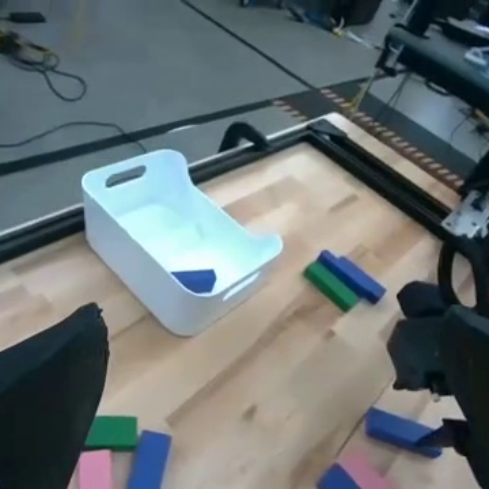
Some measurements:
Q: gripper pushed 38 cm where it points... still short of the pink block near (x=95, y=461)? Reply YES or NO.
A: NO
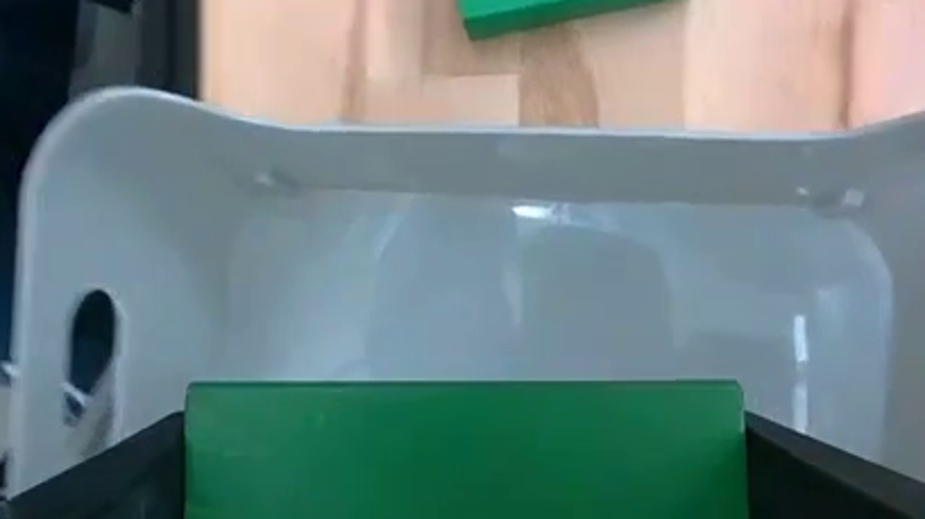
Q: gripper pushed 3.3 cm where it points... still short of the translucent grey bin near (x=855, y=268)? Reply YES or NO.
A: YES
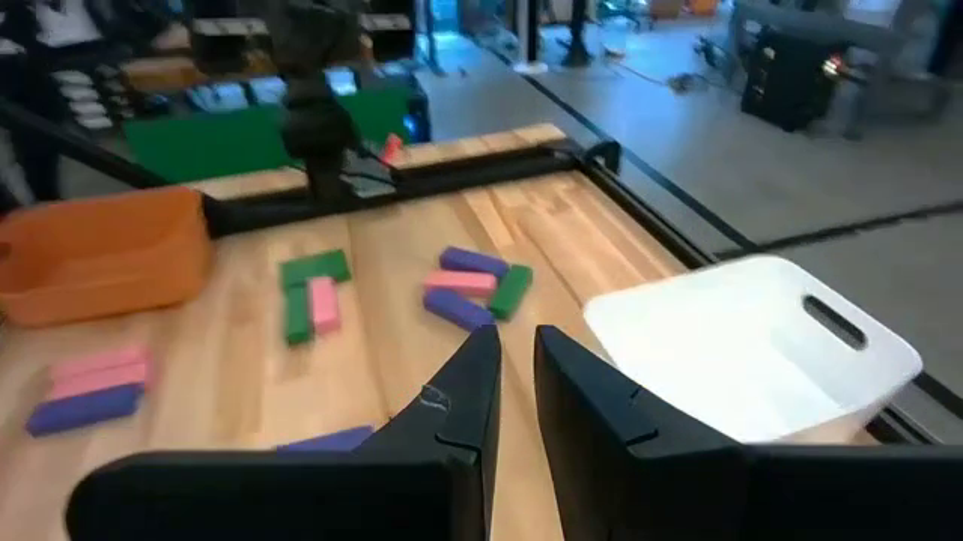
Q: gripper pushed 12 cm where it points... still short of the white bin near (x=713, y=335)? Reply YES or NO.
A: YES
